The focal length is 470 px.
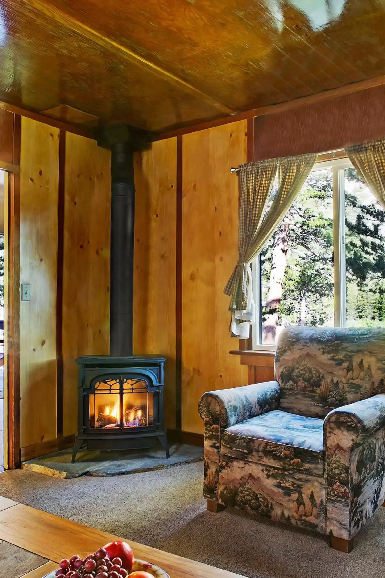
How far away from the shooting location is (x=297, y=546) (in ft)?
7.17

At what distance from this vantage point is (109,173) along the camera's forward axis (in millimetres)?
4257

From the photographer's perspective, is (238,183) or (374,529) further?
(238,183)

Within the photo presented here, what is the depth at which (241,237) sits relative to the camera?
11.6 feet

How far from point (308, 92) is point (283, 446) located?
241 cm

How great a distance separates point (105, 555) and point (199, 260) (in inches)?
116

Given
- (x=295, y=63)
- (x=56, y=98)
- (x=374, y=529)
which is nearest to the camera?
(x=374, y=529)

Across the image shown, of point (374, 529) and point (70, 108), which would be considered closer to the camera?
point (374, 529)

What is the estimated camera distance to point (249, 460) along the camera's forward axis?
238 centimetres

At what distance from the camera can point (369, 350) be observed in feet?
8.82

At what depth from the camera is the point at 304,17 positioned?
2486mm

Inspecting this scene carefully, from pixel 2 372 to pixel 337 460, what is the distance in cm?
711

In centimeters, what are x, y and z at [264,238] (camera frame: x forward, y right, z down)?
(344, 52, -36)

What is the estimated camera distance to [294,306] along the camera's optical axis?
11.4 feet

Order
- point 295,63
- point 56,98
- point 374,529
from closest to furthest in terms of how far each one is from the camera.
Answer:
point 374,529, point 295,63, point 56,98

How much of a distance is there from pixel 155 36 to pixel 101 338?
7.83ft

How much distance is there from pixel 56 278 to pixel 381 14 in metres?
2.76

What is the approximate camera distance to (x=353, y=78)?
3106 millimetres

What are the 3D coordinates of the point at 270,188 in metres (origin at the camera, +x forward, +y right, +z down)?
(3.44, 0.56, -0.72)

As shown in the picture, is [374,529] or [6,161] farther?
[6,161]

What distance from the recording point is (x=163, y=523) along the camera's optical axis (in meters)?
2.43

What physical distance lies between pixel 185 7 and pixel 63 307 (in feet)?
7.62

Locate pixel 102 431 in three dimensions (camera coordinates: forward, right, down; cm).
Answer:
(341, -65, 103)
